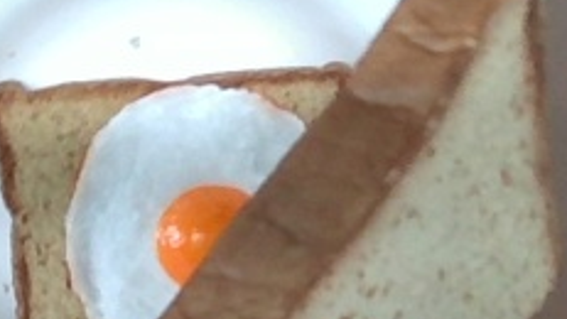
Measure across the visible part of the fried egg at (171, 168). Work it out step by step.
Actual size ≈ 8.0 cm
Edge pixels: (76, 292), (234, 88)
Size in the image = √((234 − 76)² + (292 − 88)²) = 258 px
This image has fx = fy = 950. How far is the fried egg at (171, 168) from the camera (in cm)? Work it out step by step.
Depth = focal length × actual size ÷ size in the image = 950 × 8.0 ÷ 258 = 29.5 cm
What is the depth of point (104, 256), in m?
0.291
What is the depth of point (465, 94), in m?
0.169
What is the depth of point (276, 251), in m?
0.161
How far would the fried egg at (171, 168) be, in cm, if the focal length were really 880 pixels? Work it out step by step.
Depth = focal length × actual size ÷ size in the image = 880 × 8.0 ÷ 258 = 27.3 cm
